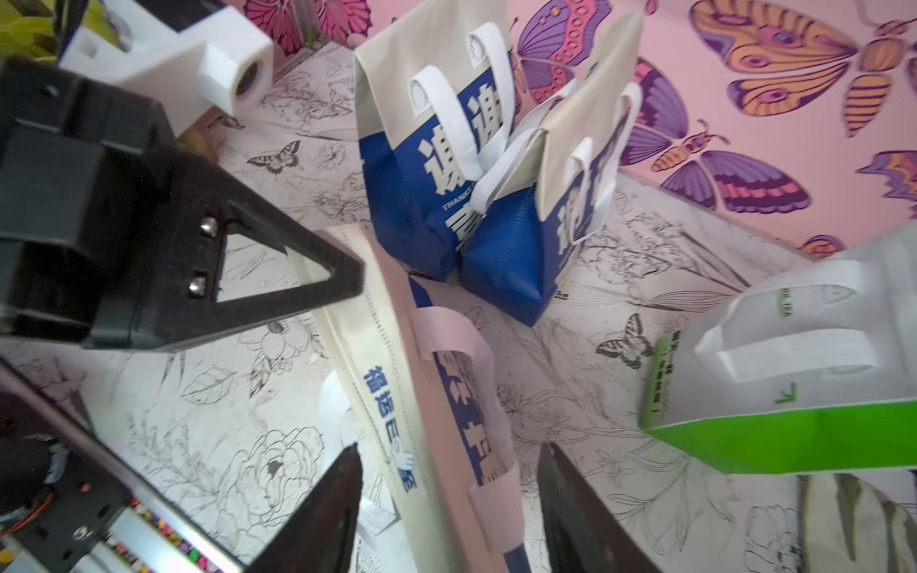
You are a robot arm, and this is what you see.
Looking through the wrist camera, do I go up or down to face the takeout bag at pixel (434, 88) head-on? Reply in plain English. For pointing at the takeout bag at pixel (434, 88), the required shift in the wrist image is up.
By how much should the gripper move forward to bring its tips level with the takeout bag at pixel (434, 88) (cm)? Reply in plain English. Along the gripper's pointing direction, the takeout bag at pixel (434, 88) lies ahead of the fingertips by 25.7 cm.
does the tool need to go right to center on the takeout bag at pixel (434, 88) No
